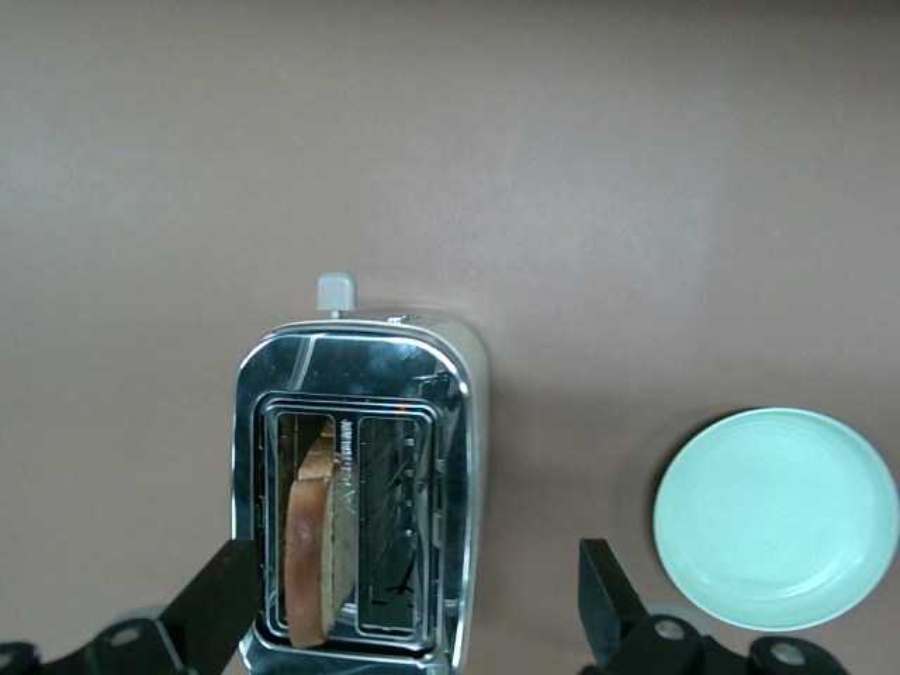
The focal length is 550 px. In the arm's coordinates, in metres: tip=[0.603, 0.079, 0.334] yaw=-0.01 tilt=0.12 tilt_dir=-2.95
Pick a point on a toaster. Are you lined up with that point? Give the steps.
Toaster: at (459, 409)
Going straight down, the gripper lands at: (468, 417)
Error right in the picture: about -0.005 m
Error up in the picture: about 0.006 m
Picture right, in the arm's axes = (cos(yaw), sin(yaw)) = (cos(-0.01), sin(-0.01)) = (1.000, -0.010)
Picture up, in the arm's axes = (-sin(yaw), cos(yaw)) = (0.010, 1.000)
Move = error right * picture right + error up * picture up = -0.005 * (1.000, -0.010) + 0.006 * (0.010, 1.000) = (-0.005, 0.006) m
Target = tip + move = (0.603, 0.079) + (-0.005, 0.006) = (0.598, 0.085) m
Distance to move = sqrt((-0.005)^2 + 0.006^2) = 0.008 m
Lined up (within 0.02 m)? 0.008 < 0.02, so yes
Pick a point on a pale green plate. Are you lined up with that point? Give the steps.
Pale green plate: at (775, 518)
Going straight down, the gripper lands at: (468, 417)
Error right in the picture: about 0.256 m
Error up in the picture: about -0.133 m
Picture right, in the arm's axes = (cos(yaw), sin(yaw)) = (cos(-0.01), sin(-0.01)) = (1.000, -0.010)
Picture up, in the arm's axes = (-sin(yaw), cos(yaw)) = (0.010, 1.000)
Move = error right * picture right + error up * picture up = 0.256 * (1.000, -0.010) + (-0.133) * (0.010, 1.000) = (0.255, -0.136) m
Target = tip + move = (0.603, 0.079) + (0.255, -0.136) = (0.858, -0.057) m
Distance to move = sqrt(0.255^2 + (-0.136)^2) = 0.289 m
Lined up (within 0.02 m)? 0.289 >= 0.02, so no
